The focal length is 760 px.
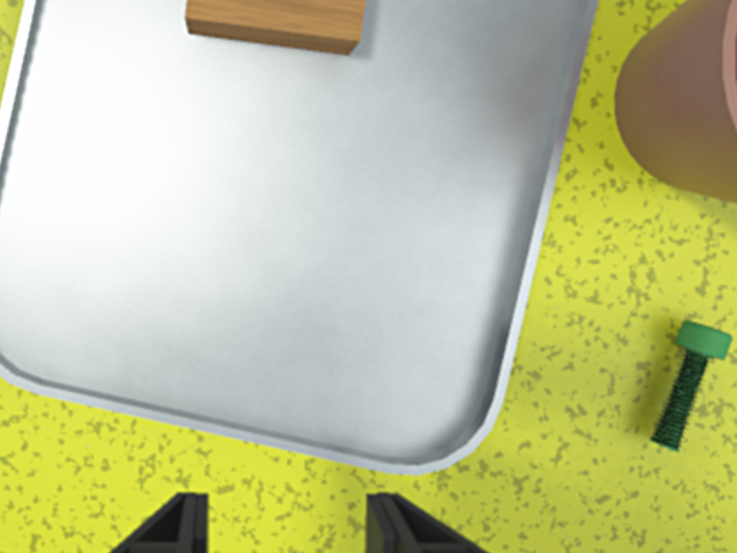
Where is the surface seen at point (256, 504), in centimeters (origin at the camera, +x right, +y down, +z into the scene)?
(-4.1, 8.1, 27.4)

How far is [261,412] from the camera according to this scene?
0.268 metres

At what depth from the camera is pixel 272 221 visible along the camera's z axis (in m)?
0.263

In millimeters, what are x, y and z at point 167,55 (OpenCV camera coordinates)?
(-69, -76, 251)

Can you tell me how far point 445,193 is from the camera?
273 millimetres

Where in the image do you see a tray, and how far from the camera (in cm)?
(287,168), 26.2 cm

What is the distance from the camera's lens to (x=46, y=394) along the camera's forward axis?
24.6 cm

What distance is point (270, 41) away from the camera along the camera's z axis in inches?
9.87

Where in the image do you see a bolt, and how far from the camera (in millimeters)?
(688, 378), 287 millimeters

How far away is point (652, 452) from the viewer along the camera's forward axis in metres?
0.298

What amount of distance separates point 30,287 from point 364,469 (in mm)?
135

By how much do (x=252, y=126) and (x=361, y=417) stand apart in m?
0.109

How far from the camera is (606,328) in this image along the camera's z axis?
11.46 inches

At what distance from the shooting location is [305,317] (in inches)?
10.55
